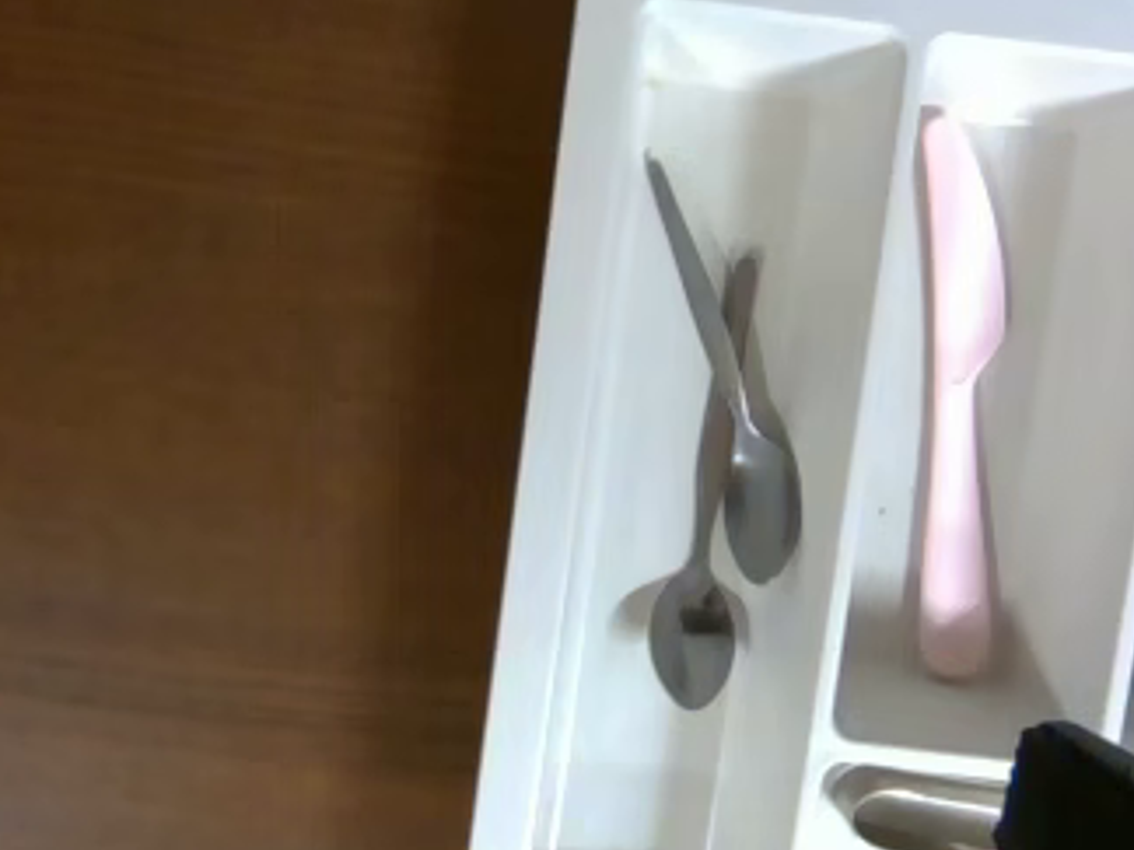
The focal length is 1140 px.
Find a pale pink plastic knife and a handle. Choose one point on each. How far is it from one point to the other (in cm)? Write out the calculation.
Pale pink plastic knife: pixel (967, 239), depth ~ 35.0 cm
Handle: pixel (957, 599), depth ~ 35.7 cm
Offset in the image plane ~ 11.3 cm
Depth offset = 35.7 - 35.0 = 0.7 cm
Distance = sqrt(offset in the image plane**2 + depth offset**2) = sqrt(11.3**2 + 0.7**2) = 11.3 cm
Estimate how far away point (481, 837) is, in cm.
32.2
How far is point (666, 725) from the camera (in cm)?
36.6
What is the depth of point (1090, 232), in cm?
34.0
